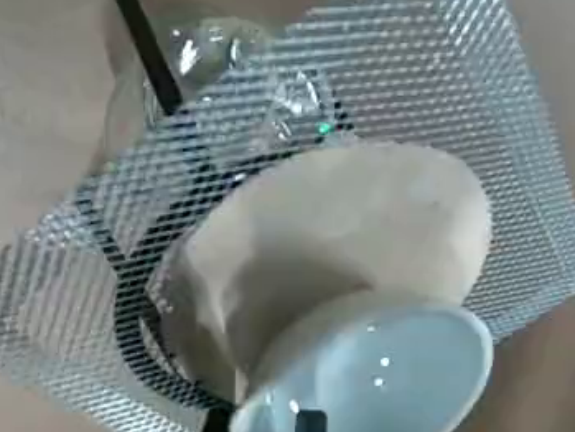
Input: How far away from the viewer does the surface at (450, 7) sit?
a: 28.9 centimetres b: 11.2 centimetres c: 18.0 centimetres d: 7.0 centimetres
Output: b: 11.2 centimetres
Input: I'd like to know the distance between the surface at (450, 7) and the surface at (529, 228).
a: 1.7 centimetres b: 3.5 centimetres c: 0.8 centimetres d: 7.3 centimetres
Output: d: 7.3 centimetres
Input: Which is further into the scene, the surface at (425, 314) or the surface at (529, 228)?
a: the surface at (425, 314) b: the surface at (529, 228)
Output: b: the surface at (529, 228)
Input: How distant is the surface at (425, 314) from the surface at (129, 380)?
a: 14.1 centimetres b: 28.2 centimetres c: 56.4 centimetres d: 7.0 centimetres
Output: d: 7.0 centimetres
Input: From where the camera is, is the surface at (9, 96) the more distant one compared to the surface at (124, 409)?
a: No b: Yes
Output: b: Yes
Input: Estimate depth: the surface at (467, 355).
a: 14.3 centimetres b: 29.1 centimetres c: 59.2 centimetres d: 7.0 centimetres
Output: a: 14.3 centimetres
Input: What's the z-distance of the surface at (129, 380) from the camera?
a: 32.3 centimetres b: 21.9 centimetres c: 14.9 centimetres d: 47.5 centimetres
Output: c: 14.9 centimetres
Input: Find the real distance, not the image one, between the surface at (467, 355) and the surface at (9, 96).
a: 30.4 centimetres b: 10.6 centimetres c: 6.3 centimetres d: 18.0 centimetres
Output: d: 18.0 centimetres
